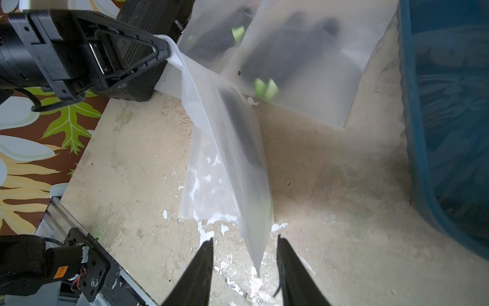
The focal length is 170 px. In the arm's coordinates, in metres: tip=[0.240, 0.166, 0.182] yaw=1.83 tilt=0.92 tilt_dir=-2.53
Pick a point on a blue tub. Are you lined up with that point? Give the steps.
Blue tub: at (444, 29)
Going straight down, the gripper lands at: (295, 236)
Offset right in the image ≈ 0.226 m
Offset up in the image ≈ 0.249 m
Image right, in the arm's axes = (cos(yaw), sin(yaw)) = (cos(1.83), sin(1.83)) = (-0.256, 0.967)
Image up, in the arm's axes = (-sin(yaw), cos(yaw)) = (-0.967, -0.256)
Move = offset right × image right + offset up × image up = 0.226 × (-0.256, 0.967) + 0.249 × (-0.967, -0.256) = (-0.299, 0.155) m
Target = tip + move = (0.240, 0.166) + (-0.299, 0.155) = (-0.059, 0.321) m
Distance to move = √((-0.299)² + 0.155²) = 0.337 m
Lined up (within 0.02 m)? 0.337 ≥ 0.02, so no
